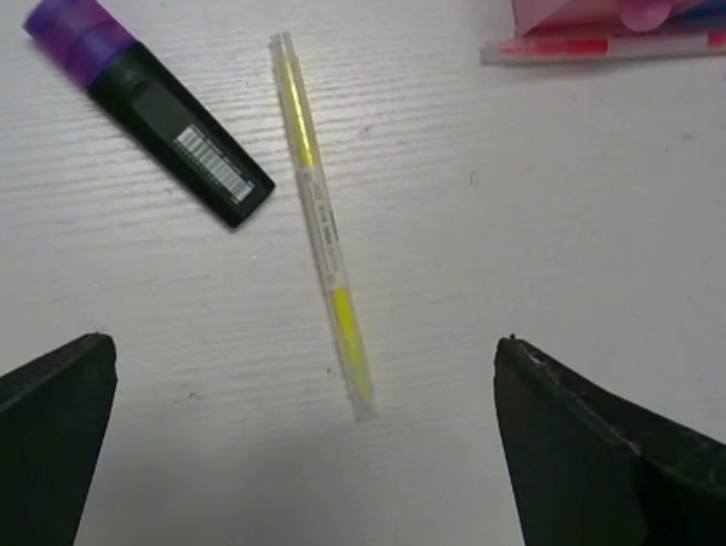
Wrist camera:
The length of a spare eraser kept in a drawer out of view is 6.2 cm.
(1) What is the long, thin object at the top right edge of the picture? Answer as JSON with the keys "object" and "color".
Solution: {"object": "pen", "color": "red and clear"}
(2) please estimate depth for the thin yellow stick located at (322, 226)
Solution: 10.6 inches
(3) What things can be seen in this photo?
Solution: There is a dark marker with a purple cap, a thin yellow pen, a thin red pen, part of a pink and blue object, a pale tabletop and two dark gripper fingers.
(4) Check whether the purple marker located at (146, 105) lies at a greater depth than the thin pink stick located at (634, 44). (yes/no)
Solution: No
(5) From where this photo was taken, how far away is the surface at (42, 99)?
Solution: 9.8 inches
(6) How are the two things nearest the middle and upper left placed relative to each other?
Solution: The thin yellow pen lies to the right of the thick dark marker with the purple cap.
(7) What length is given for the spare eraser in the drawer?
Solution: 6.2 cm
